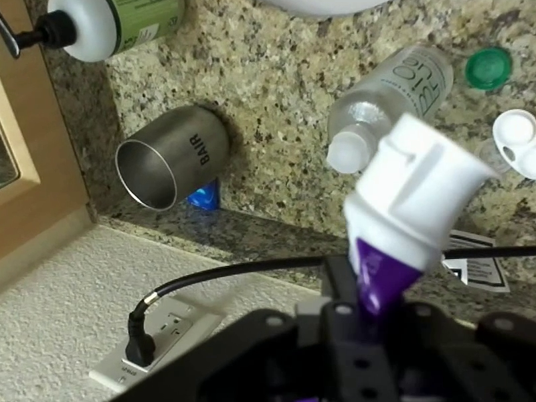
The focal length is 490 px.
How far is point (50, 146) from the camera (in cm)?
55.5
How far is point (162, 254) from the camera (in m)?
0.584
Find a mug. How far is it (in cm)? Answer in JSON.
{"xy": [203, 142], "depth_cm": 49.9}
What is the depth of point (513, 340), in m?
0.114
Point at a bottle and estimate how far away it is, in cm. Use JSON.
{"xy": [390, 92], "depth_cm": 31.9}
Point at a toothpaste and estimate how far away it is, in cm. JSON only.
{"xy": [411, 209], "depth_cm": 12.3}
